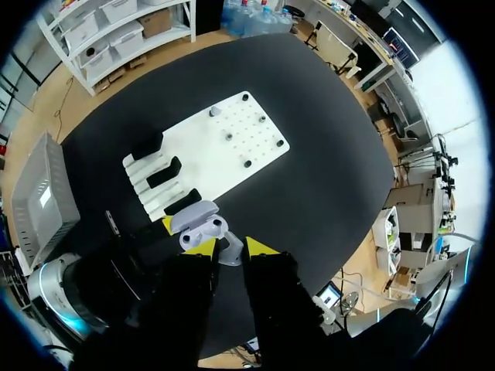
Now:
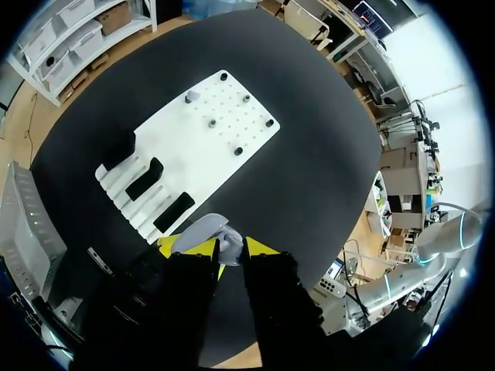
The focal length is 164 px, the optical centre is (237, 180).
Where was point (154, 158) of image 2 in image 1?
[175, 157]
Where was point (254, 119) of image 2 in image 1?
[267, 138]
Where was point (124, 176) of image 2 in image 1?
[147, 168]
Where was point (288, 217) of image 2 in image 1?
[285, 231]
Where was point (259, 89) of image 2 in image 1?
[275, 111]
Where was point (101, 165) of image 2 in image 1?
[130, 155]
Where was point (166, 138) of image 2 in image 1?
[188, 143]
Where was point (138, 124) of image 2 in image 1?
[167, 127]
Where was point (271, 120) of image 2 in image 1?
[282, 141]
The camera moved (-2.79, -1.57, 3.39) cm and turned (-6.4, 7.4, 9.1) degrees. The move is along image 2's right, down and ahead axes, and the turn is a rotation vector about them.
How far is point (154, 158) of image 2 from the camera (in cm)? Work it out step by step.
In image 1: (175, 157)
Lens distortion: too large to triangulate
Depth by eye ≈ 18.4 cm
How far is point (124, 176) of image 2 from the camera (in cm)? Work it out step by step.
In image 1: (147, 168)
Lens distortion: too large to triangulate
Depth by eye ≈ 20.3 cm
